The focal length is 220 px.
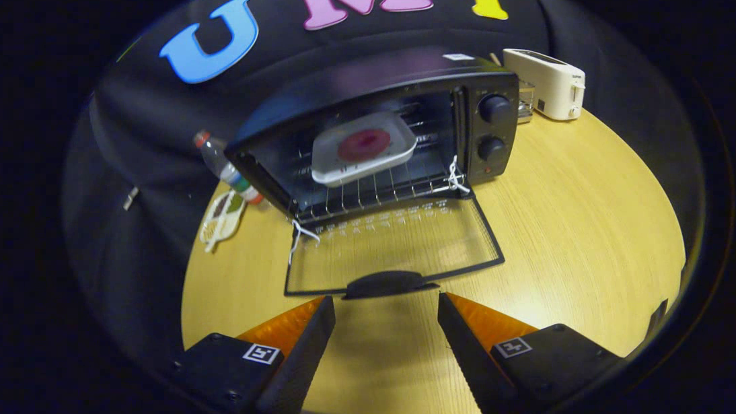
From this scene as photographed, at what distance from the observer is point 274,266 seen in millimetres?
303

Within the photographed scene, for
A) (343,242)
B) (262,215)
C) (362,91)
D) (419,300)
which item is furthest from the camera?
(262,215)

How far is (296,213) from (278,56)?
527 mm

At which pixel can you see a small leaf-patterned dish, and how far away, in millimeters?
[221,219], 416 millimeters

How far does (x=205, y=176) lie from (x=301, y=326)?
0.86 metres

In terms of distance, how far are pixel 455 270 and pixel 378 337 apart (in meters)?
0.13

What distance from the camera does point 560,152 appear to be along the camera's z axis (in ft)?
0.90

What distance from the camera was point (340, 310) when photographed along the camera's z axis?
0.24m

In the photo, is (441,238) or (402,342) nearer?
(402,342)

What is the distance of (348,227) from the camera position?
30.6 cm

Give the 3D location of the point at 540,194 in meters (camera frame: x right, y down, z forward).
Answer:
(0.255, -0.020, 0.246)

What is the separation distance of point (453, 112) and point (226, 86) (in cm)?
65.4

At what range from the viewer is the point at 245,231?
373 millimetres

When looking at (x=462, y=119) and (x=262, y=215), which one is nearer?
(x=462, y=119)

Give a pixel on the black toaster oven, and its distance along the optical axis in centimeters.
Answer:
(487, 86), 15.0 centimeters

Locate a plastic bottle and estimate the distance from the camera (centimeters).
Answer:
(226, 167), 30.8 centimeters

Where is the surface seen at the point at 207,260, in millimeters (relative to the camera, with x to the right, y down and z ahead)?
(-354, 134, 360)

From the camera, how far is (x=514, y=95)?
15.5 centimetres

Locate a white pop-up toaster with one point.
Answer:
(547,83)

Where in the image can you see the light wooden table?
(588, 227)

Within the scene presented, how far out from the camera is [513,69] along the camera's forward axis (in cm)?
30.9

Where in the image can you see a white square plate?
(334,167)

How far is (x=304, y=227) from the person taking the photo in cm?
31.2
